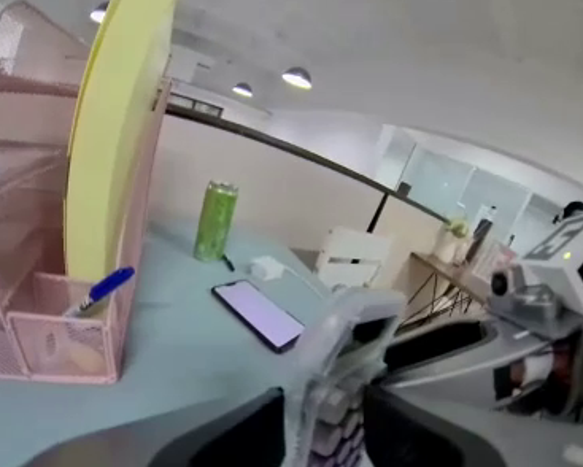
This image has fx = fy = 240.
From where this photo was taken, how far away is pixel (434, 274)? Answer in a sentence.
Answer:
Pixel (434, 274) sits about 4.6ft away.
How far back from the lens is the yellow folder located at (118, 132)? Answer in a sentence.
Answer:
It's roughly 0.5ft from the lens.
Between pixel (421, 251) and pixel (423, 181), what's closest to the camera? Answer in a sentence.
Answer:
Pixel (421, 251) is in front.
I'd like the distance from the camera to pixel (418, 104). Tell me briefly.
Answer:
Roughly 10.6ft.
